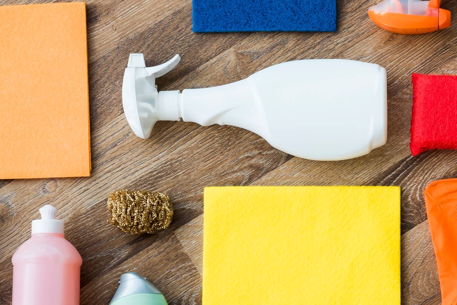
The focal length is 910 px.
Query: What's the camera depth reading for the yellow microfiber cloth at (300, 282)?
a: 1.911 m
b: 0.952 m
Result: b
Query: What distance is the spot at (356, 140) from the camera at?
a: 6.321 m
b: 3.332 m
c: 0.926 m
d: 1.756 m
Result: c
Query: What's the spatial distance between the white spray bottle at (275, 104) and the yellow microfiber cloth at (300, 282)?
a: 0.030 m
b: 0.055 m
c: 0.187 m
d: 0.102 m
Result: c
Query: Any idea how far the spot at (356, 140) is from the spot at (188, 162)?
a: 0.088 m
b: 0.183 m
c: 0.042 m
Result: b
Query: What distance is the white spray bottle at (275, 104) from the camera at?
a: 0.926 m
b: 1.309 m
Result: a
